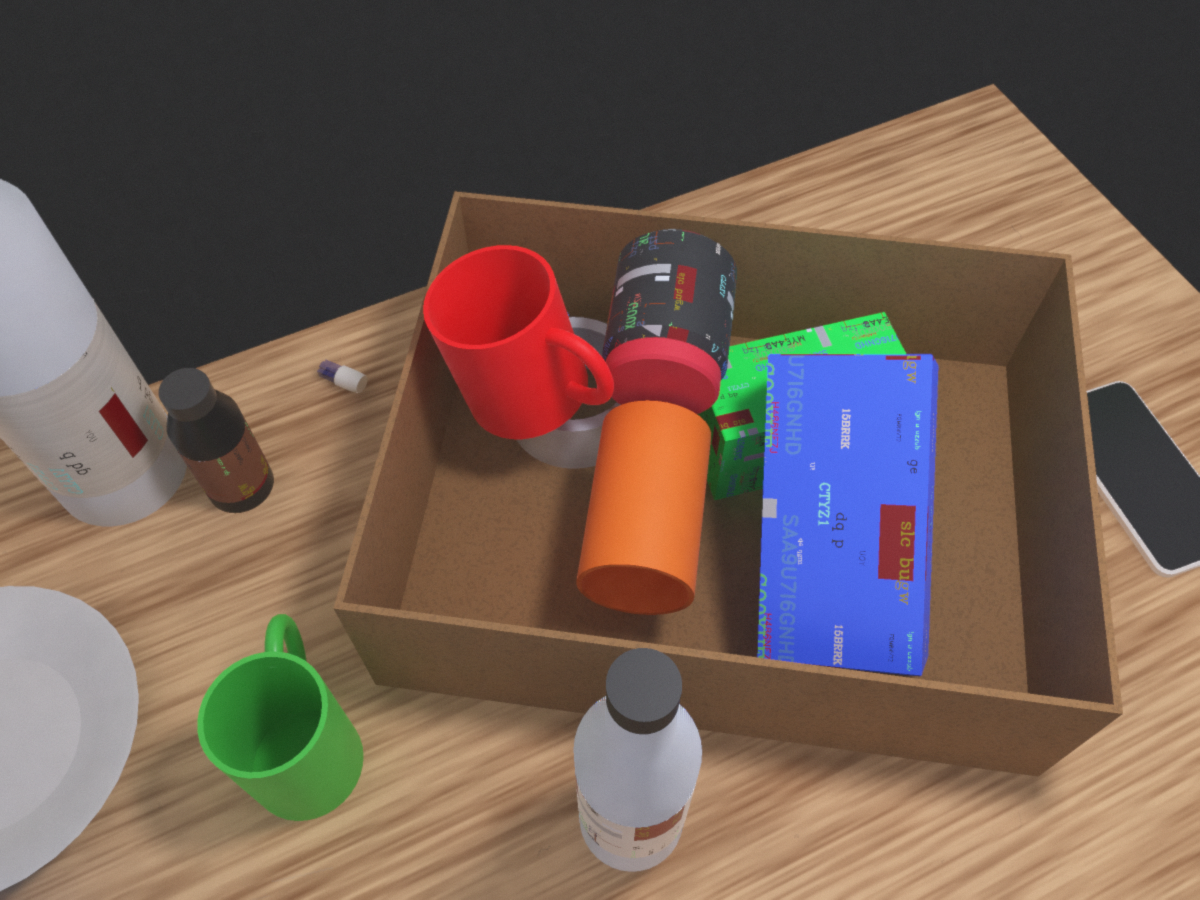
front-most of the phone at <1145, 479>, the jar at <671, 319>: the jar
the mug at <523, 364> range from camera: 24.1 in
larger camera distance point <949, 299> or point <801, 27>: point <801, 27>
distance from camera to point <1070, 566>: 23.9 in
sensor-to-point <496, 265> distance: 25.6 in
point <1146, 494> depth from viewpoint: 28.2 in
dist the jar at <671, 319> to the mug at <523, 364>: 3.5 in
